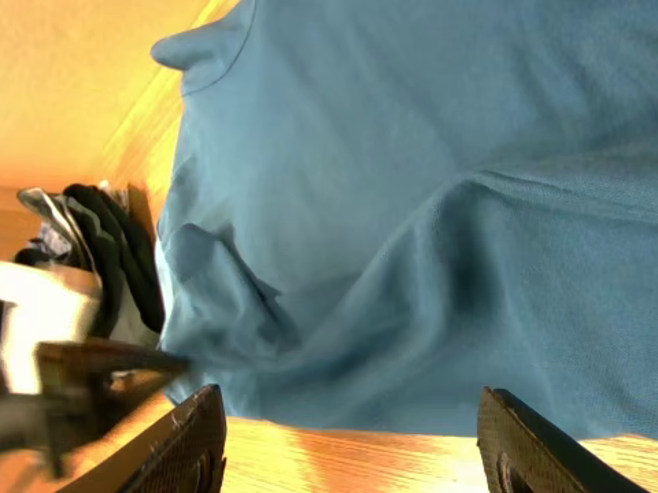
I'd like to know how much farther the point at [280, 26] is than the point at [512, 132] from where the camera is. No need to be exact.

Roughly 17 centimetres

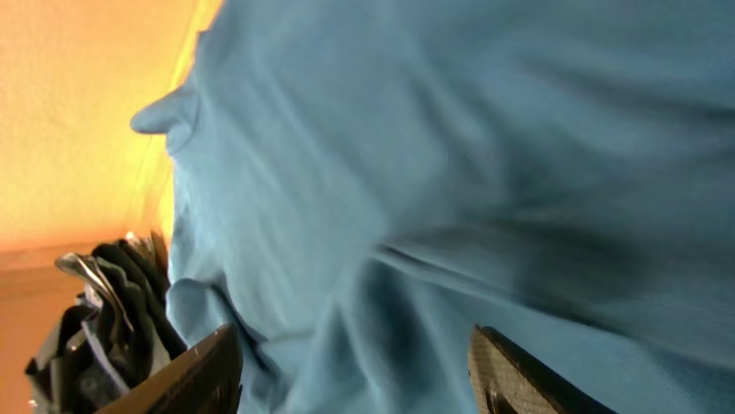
I'd like to know how much farther the point at [325, 152] is than the point at [538, 235] from where the camera is. No need to be exact.

Roughly 10 centimetres

